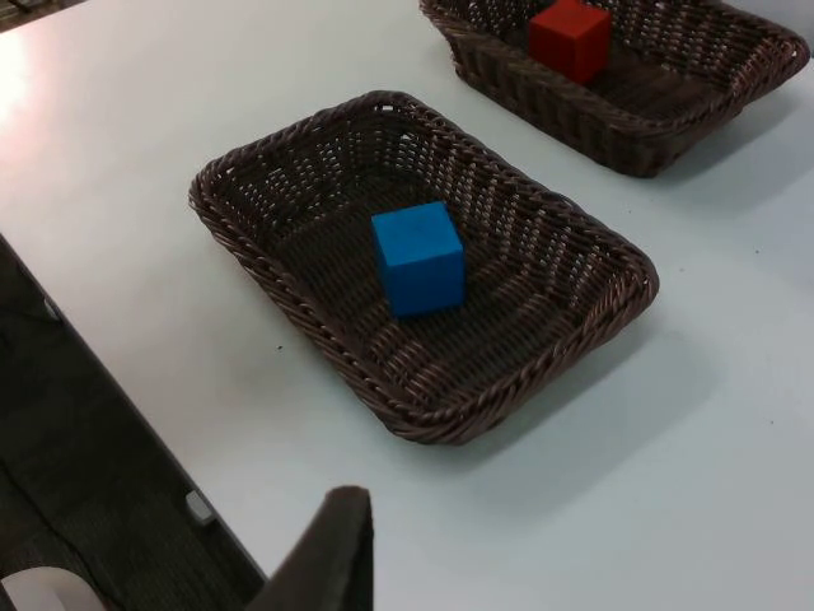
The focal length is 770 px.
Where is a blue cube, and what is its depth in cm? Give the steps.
Location: (419, 259)
Opposite edges: (409, 208), (432, 312)
Apparent span = √((432 - 409)² + (312 - 208)²) = 107 px
True span ≈ 7.0 cm
Distance from the camera = focal length · true span / apparent span = 770 · 7.0 / 107 = 50.4 cm
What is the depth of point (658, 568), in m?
0.400
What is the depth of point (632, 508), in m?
0.423
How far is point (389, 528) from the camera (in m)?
0.423
